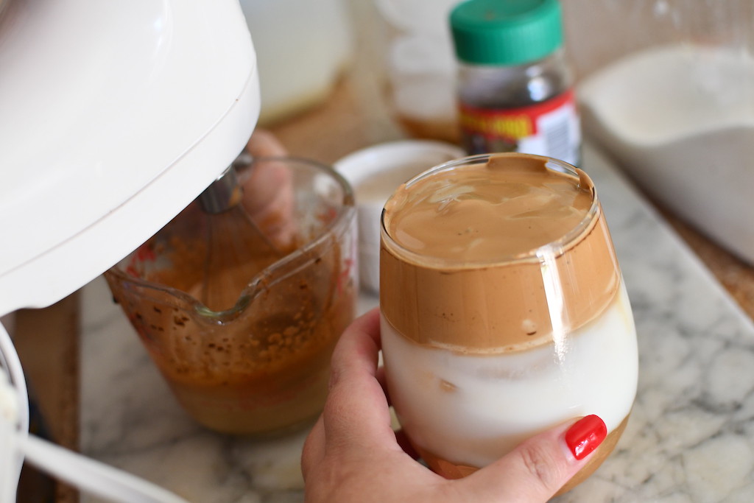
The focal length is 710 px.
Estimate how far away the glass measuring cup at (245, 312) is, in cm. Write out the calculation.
Opposite edges: (242, 160), (240, 434)
Real span: about 16.3 cm
Span in pixels = sqrt((242 - 240)^2 + (434 - 160)^2) = 274 px
Distance from the camera = focal length * real span / span in pixels = 710 * 16.3 / 274 = 42.2 cm
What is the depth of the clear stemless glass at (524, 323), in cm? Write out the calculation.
Opposite edges: (554, 159), (556, 495)
Real span: about 14.3 cm
Span in pixels = sqrt((556 - 554)^2 + (495 - 159)^2) = 336 px
Distance from the camera = focal length * real span / span in pixels = 710 * 14.3 / 336 = 30.2 cm
